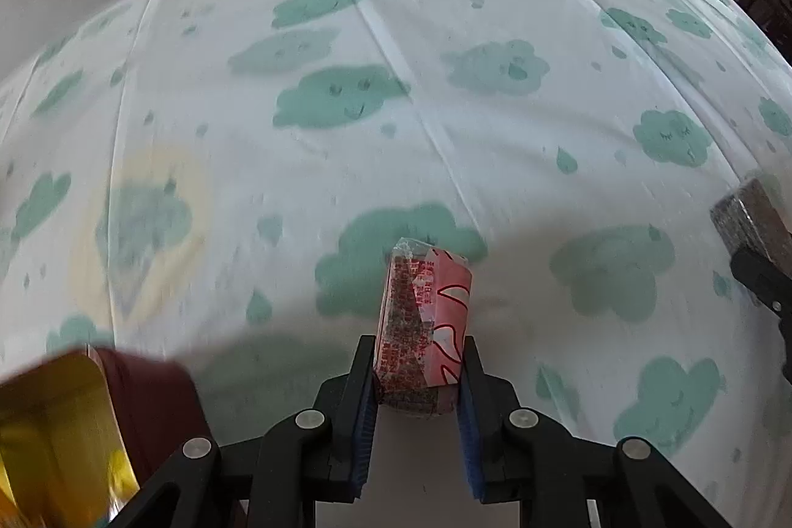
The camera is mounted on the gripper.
How long is the pink snack pack, measured along its longest visible side?
1) 28 mm
2) 47 mm
=> 2
Hey, which is nearer the camera, the cloud-print cloth or the pink snack pack?
1) the pink snack pack
2) the cloud-print cloth
=> 1
Determine whether the pink snack pack is narrower than 40 mm.
1) Yes
2) No
=> 1
How far are the pink snack pack at (x=424, y=326) and the cloud-print cloth at (x=482, y=19) from each other?
1) 118 mm
2) 69 mm
3) 201 mm
=> 3
